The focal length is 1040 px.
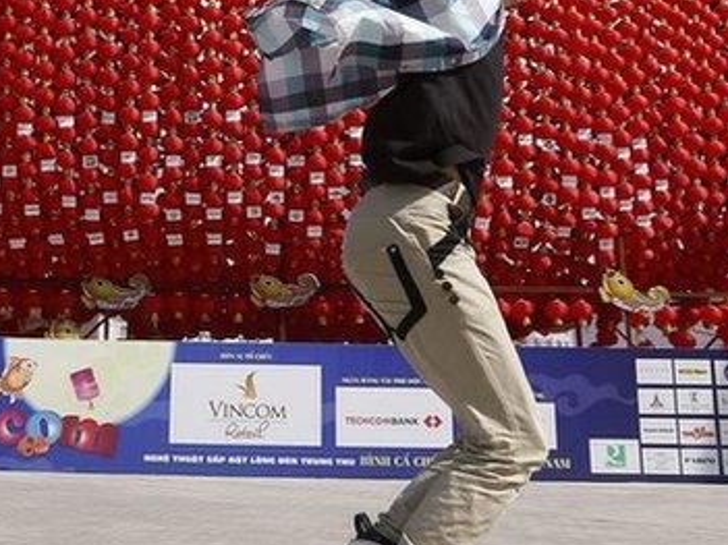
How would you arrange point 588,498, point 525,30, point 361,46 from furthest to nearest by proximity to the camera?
point 525,30 → point 588,498 → point 361,46

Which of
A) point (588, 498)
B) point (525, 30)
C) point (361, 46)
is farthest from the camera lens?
point (525, 30)

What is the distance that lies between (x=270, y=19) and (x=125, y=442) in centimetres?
870

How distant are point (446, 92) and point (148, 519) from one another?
5.01 m

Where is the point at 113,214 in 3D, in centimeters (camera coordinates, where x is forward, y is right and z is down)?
(1045, -252, -60)

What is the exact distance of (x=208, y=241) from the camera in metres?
10.6

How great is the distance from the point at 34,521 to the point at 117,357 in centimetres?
420

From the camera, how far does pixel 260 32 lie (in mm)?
2453

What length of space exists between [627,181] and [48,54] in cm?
607

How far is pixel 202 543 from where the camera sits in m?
5.68

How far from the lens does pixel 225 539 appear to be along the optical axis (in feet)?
19.2

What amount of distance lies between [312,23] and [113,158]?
27.3 feet

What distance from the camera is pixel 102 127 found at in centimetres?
1027

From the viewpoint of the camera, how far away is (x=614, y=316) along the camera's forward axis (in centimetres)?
1168

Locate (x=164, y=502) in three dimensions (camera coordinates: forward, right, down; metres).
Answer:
(7.82, -1.46, 1.67)

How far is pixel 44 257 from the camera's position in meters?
10.8

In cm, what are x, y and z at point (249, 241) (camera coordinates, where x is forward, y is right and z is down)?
(1062, -116, -33)

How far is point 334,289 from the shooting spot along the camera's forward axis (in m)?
11.2

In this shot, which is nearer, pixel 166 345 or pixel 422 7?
pixel 422 7

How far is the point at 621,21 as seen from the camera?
1113cm

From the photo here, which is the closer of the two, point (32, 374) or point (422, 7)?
point (422, 7)

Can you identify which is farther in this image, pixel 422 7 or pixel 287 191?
pixel 287 191

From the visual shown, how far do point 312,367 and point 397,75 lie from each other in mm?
8358
